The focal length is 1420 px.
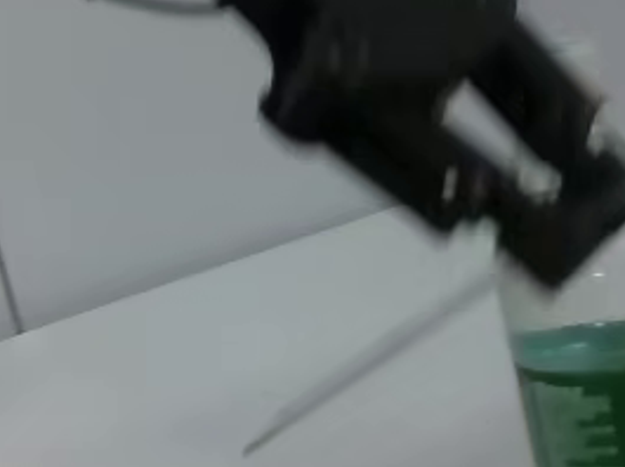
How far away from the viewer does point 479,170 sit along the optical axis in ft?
1.253

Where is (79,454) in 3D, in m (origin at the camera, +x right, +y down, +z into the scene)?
(-0.113, 0.106, 0.703)

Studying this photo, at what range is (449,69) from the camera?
0.373m

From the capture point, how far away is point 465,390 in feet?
2.188

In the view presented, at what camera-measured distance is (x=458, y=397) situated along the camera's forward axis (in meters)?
0.663

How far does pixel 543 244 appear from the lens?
393 millimetres

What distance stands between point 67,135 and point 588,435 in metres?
0.552

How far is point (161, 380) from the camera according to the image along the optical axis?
0.778 meters

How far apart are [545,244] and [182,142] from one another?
23.02 inches

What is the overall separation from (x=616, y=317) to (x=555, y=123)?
7.4 cm

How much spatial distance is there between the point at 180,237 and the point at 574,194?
1.949 feet

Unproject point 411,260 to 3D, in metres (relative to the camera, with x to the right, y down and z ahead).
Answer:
(0.061, 0.017, 0.883)

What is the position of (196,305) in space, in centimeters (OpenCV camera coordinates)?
(-7.2, 4.5, 89.2)

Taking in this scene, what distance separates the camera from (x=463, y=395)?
2.180 feet

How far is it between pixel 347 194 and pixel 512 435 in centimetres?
41.1

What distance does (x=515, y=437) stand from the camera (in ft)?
1.990

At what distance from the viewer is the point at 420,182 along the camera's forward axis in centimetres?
38.0

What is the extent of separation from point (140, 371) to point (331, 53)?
46.6 cm
